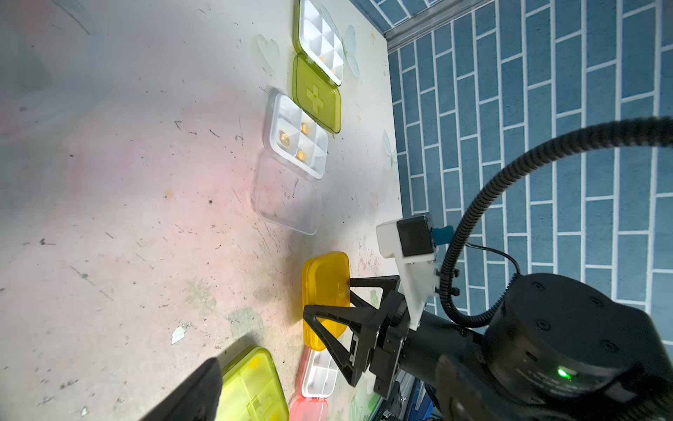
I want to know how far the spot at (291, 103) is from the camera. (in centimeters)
Approx. 27.7 cm.
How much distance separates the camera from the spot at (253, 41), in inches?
Approx. 10.1 in.
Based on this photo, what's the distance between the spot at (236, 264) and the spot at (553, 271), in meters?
Approx. 0.643 m.
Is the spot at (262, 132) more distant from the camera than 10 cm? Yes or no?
Yes.
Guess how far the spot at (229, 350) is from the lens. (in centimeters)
Approx. 22.4 cm.
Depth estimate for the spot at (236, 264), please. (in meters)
Approx. 0.231 m.
